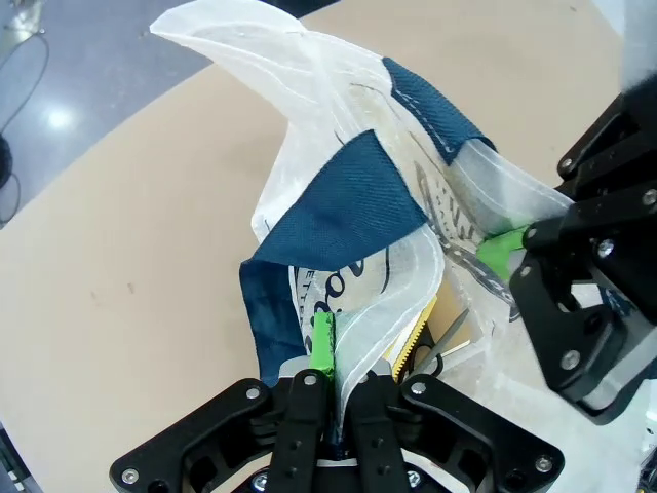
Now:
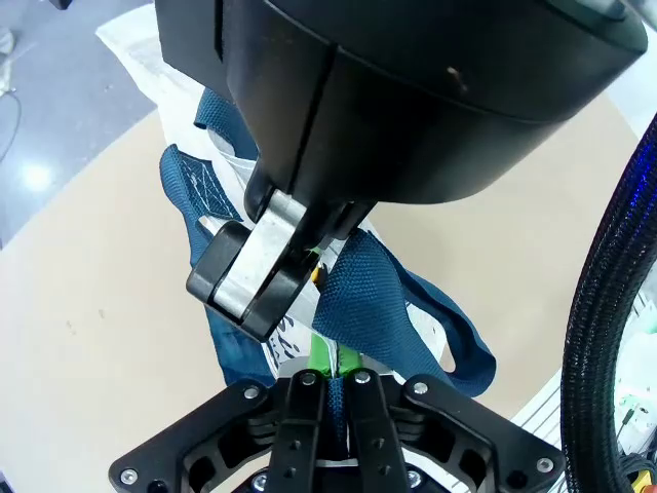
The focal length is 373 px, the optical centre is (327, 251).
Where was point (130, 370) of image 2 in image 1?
[159, 350]
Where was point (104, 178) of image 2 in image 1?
[141, 139]
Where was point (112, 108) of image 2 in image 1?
[145, 56]
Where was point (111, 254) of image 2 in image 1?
[145, 224]
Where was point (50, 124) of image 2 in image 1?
[79, 69]
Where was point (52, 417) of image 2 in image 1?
[69, 390]
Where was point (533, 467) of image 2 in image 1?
on the gripper
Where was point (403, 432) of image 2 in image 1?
on the gripper
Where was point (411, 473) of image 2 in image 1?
on the gripper
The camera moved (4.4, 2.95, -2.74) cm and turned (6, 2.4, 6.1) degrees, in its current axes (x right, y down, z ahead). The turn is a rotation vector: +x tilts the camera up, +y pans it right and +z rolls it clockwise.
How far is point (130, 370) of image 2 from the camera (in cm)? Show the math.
In image 1: (159, 350)
Lens distortion: too large to triangulate
Depth by eye ~ 38.7 cm
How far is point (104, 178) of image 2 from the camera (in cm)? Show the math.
In image 1: (141, 139)
Lens distortion: too large to triangulate
Depth by eye ~ 42.7 cm
